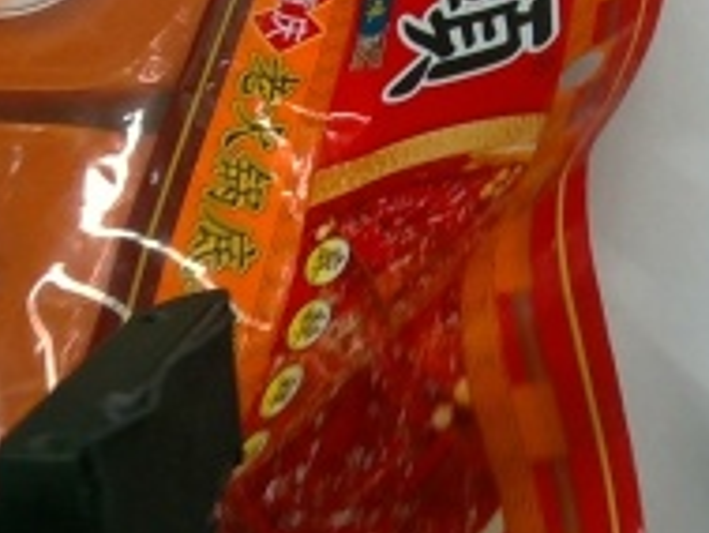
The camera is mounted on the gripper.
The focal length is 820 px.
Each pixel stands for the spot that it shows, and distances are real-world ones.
Q1. What is the distance between the spot at pixel (x=20, y=193) and the spot at pixel (x=249, y=347), measured point to point? Use a full sentence.
A1. The vector from the spot at pixel (x=20, y=193) to the spot at pixel (x=249, y=347) has a length of 4.6 cm.

Q2. Depth check: which is nearer the camera, the spot at pixel (x=609, y=441) or the spot at pixel (x=103, y=84)? Use a full sentence.
A2. Comparing the spot at pixel (x=609, y=441) and the spot at pixel (x=103, y=84), the smaller distance from the camera belongs to the spot at pixel (x=609, y=441).

Q3. Looking at this photo, what's the depth of the spot at pixel (x=677, y=197)? Use a full sentence.
A3. The spot at pixel (x=677, y=197) appears at a camera distance of 14.1 cm.

Q4. Find the real distance, not the image one, between the spot at pixel (x=103, y=84) and the spot at pixel (x=609, y=441). Use a full sentence.
A4. The 3D distance between the spot at pixel (x=103, y=84) and the spot at pixel (x=609, y=441) comes to 11.0 cm.

